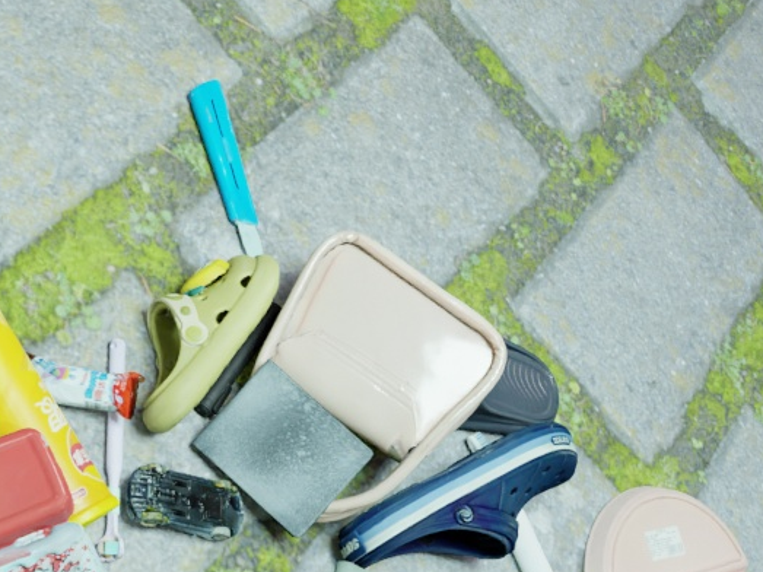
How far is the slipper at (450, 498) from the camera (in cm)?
116.7
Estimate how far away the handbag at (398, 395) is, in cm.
113.6
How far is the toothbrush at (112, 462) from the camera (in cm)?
106.7
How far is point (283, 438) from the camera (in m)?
1.091
